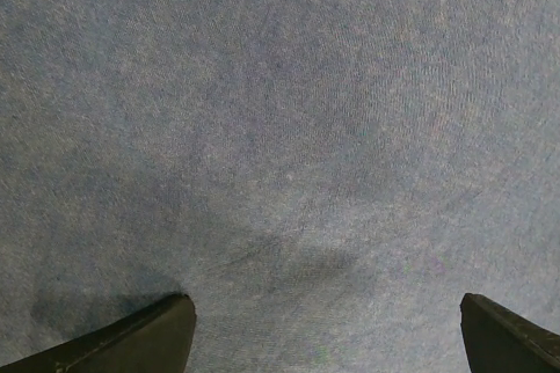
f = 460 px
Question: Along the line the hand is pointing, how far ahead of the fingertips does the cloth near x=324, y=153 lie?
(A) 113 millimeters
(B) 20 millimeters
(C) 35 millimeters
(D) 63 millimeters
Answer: (C) 35 millimeters

